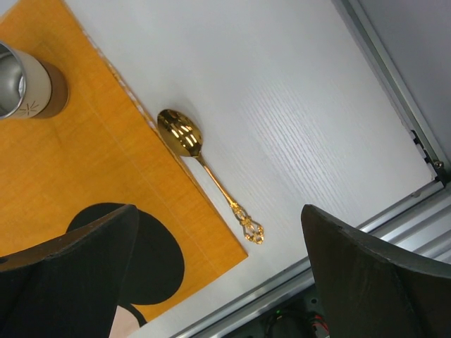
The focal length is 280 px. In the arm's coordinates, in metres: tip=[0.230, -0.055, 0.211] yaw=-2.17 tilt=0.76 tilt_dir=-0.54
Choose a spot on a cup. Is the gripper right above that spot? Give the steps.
Cup: pixel (33, 86)
Spot straight below the gripper: (228, 169)
Offset right in the picture ≈ -0.194 m
Offset up in the picture ≈ 0.089 m
Picture right, in the arm's axes = (cos(yaw), sin(yaw)) = (cos(-2.17), sin(-2.17)) = (-0.564, -0.826)
Picture up, in the arm's axes = (-sin(yaw), cos(yaw)) = (0.826, -0.564)
Move = offset right * picture right + offset up * picture up = -0.194 * (-0.564, -0.826) + 0.089 * (0.826, -0.564) = (0.183, 0.110) m
Goal = tip + move = (0.230, -0.055) + (0.183, 0.110) = (0.413, 0.055) m
Distance to move = sqrt(0.183^2 + 0.110^2) = 0.214 m
Lined up (within 0.02 m)? 0.214 >= 0.02, so no
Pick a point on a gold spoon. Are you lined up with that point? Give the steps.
Gold spoon: pixel (180, 134)
Spot straight below the gripper: (228, 169)
Offset right in the picture ≈ -0.055 m
Offset up in the picture ≈ 0.043 m
Picture right, in the arm's axes = (cos(yaw), sin(yaw)) = (cos(-2.17), sin(-2.17)) = (-0.564, -0.826)
Picture up, in the arm's axes = (-sin(yaw), cos(yaw)) = (0.826, -0.564)
Move = offset right * picture right + offset up * picture up = -0.055 * (-0.564, -0.826) + 0.043 * (0.826, -0.564) = (0.067, 0.021) m
Goal = tip + move = (0.230, -0.055) + (0.067, 0.021) = (0.297, -0.034) m
Distance to move = sqrt(0.067^2 + 0.021^2) = 0.070 m
Lined up (within 0.02 m)? 0.070 >= 0.02, so no
